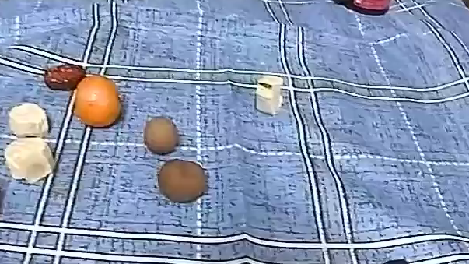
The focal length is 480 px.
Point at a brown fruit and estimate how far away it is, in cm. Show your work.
Position in the image: (181, 180)
Edges: (157, 181), (207, 181)
Size in the image = 207 − 157 = 50 px
Actual size ≈ 2.5 cm
Depth = focal length × actual size / size in the image = 480 × 2.5 / 50 = 24.0 cm
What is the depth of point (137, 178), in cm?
26.1
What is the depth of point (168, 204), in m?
0.25
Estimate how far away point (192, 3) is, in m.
0.40
